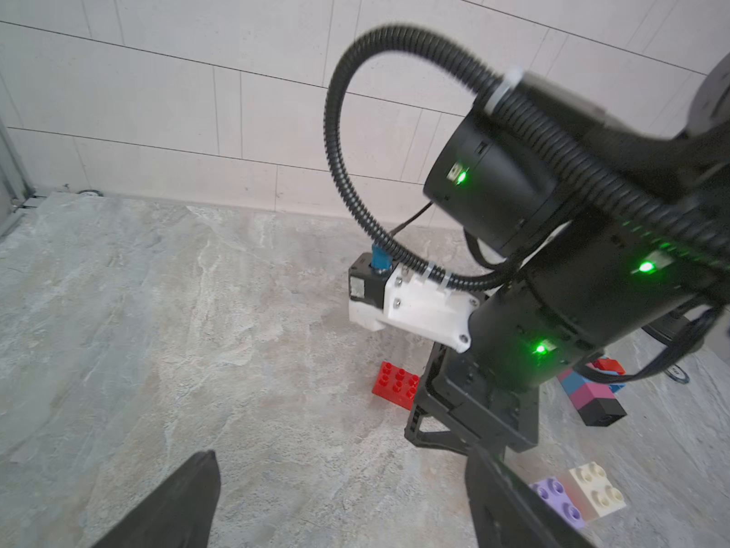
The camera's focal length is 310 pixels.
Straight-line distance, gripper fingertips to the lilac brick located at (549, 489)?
21.3 cm.

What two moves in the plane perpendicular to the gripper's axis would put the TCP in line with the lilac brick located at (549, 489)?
Right 14.9 cm; down 13.4 cm.

